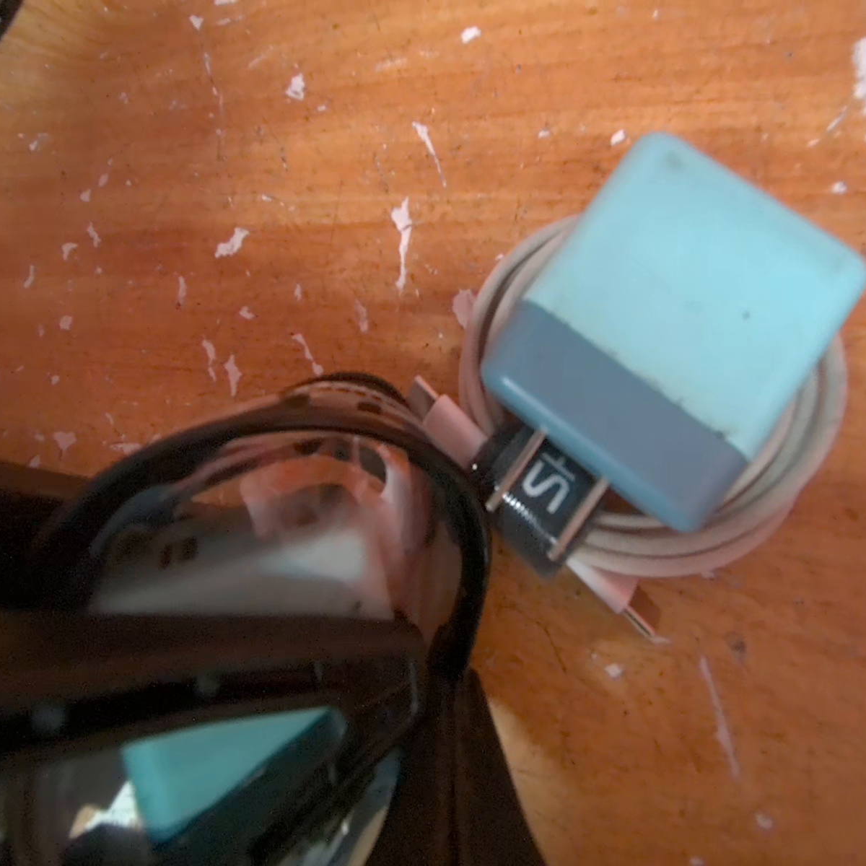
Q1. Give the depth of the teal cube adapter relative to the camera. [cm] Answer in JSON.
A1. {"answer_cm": 7.1}

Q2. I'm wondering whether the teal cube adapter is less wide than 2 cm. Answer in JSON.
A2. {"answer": false}

